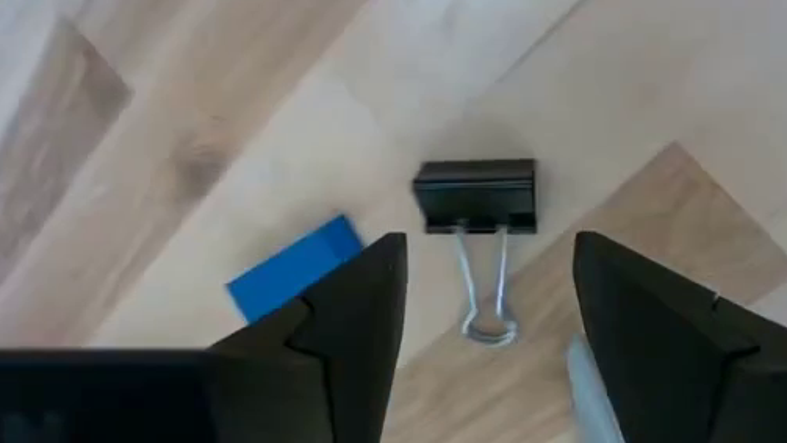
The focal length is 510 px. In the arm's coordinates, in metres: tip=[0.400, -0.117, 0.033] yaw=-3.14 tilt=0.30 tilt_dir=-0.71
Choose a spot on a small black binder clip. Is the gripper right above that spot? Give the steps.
Small black binder clip: at (476, 201)
Spot straight below the gripper: (511, 220)
Error right in the image ≈ -0.009 m
Error up in the image ≈ 0.005 m
Image right, in the arm's axes = (cos(yaw), sin(yaw)) = (cos(-3.14), sin(-3.14)) = (-1.000, -0.002)
Image up, in the arm's axes = (-sin(yaw), cos(yaw)) = (0.002, -1.000)
Move = error right × image right + error up × image up = -0.009 × (-1.000, -0.002) + 0.005 × (0.002, -1.000) = (0.009, -0.005) m
Target = tip + move = (0.400, -0.117) + (0.009, -0.005) = (0.409, -0.122) m
Distance to move = √(0.009² + (-0.005)²) = 0.010 m
Lined up (within 0.02 m)? 0.010 < 0.02, so yes
